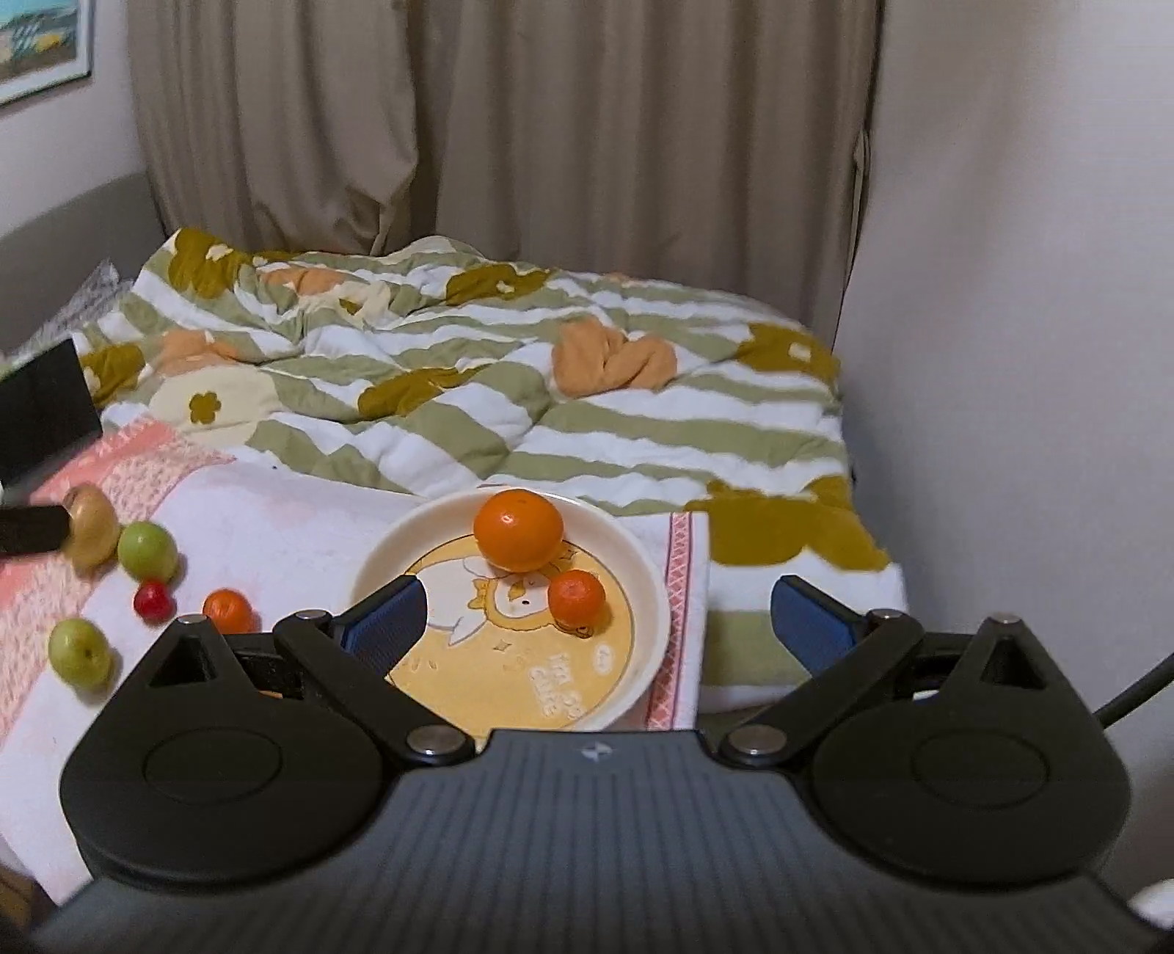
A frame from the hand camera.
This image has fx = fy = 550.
[request] For the small orange @ (577,597), is its width over 3.4 inches? Yes or no?
[reply] No
[request] Judging from the image, how far is the towel @ (283,538) from the cream plate @ (491,660)? Round it. Say it as you would aloud.
[reply] Eight inches
[request] how wide would u say the large orange @ (515,525) is
Round it. Say it as you would aloud.
[reply] Two inches
[request] What's the distance to the small orange @ (577,597) from the camera position? Round it. Say it as you would aloud.
[reply] Thirteen inches
[request] Find the distance between the cream plate and the camera. Round it. Say it as you would aloud.
[reply] Twelve inches
